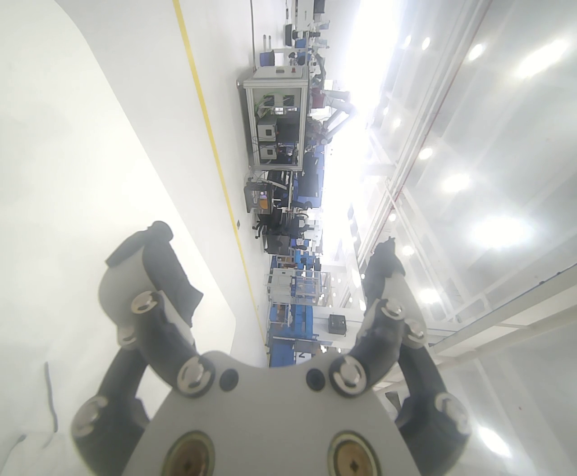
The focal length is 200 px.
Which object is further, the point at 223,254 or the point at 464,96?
the point at 464,96

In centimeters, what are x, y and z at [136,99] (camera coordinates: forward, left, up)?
(110.5, 77.2, 74.9)

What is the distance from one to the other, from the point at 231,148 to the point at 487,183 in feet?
14.30

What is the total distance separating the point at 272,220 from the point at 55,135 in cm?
401.9

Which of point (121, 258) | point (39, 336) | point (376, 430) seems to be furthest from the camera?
point (39, 336)

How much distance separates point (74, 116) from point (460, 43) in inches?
260.17

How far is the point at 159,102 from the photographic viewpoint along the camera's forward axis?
1256 mm

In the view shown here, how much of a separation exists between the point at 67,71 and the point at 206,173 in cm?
173.1

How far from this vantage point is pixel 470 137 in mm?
3910

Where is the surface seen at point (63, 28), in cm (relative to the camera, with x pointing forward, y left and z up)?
(26.3, 28.0, 27.2)

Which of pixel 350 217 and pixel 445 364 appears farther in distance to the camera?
pixel 350 217

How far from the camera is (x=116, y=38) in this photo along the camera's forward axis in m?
0.97

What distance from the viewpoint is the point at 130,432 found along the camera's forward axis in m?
0.07

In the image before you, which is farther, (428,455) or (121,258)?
(121,258)

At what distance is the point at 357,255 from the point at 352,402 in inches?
286.60

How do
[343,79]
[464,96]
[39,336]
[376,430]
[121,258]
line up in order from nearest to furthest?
[376,430] < [121,258] < [39,336] < [464,96] < [343,79]

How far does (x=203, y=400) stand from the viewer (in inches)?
2.39

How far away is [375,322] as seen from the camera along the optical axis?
0.267 feet

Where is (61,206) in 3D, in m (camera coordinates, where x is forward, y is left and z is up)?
(0.256, 0.275, 0.038)

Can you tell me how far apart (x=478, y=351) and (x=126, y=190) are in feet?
19.01

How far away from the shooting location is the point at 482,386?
3747 mm

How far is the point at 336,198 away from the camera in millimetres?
6323

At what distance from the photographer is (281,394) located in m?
0.06
